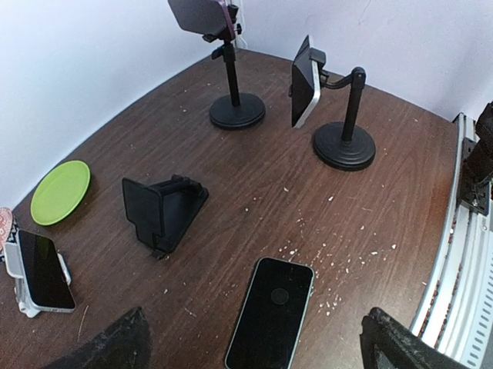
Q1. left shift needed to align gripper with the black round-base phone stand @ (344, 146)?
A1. Nope

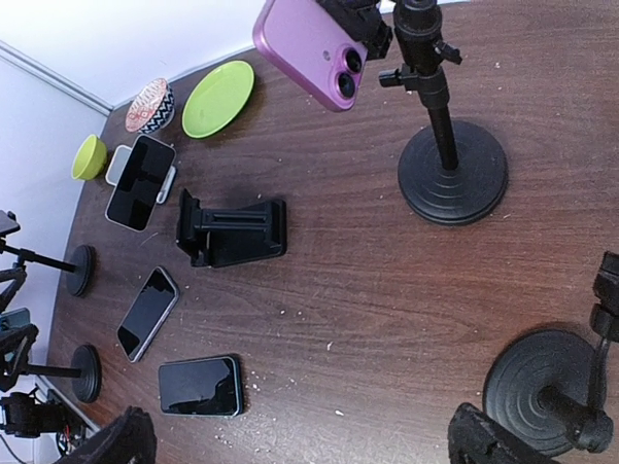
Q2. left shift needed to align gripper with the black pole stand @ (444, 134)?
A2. Nope

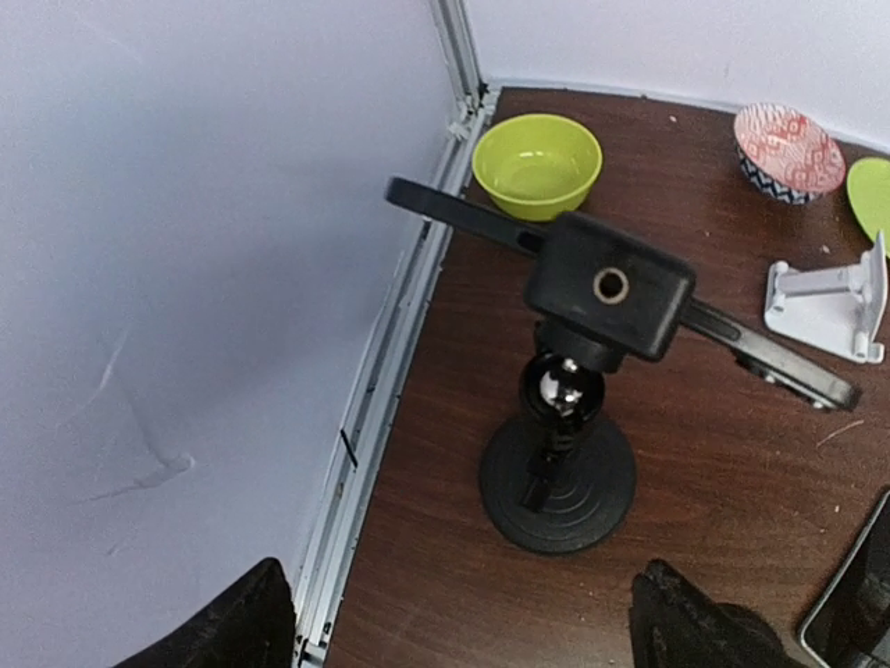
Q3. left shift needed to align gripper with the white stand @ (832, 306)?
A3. Nope

